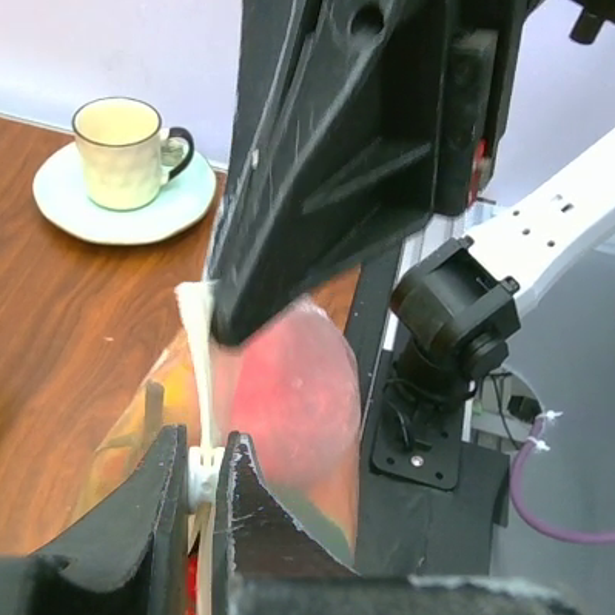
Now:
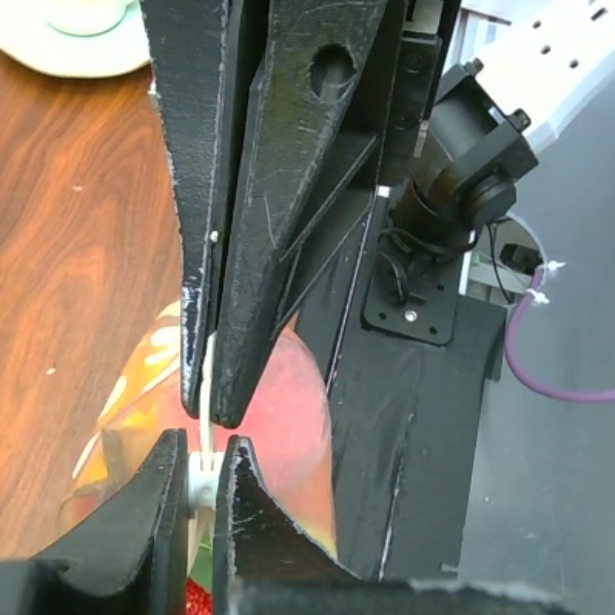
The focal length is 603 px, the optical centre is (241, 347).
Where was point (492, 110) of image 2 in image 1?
[482, 280]
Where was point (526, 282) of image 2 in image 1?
[529, 431]
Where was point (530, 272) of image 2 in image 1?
[532, 421]
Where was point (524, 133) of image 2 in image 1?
[514, 296]
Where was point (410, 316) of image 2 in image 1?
[417, 462]
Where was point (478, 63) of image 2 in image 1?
[469, 239]
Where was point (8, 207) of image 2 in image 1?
[45, 354]
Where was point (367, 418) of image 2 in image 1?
[378, 561]
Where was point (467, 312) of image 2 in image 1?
[471, 458]
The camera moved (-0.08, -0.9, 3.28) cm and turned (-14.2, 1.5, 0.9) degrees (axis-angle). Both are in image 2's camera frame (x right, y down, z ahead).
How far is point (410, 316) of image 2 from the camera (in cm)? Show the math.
In image 1: (417, 462)
Lens distortion: small
Corrected for the turn = (417, 462) rotated by (14.2, -1.5, -0.9) degrees = (398, 308)
Disparity in x = 398 - 410 = -12 px
Pixels from centre = 398 - 241 = 157 px
Depth = (focal length · move right - pixels from centre · move ahead) / disparity = (603 · (-0.08) - 157 · 3.28) / (-12) = (-48.24 - 514.96) / (-12) = -563.2 / (-12) = 46.9 cm
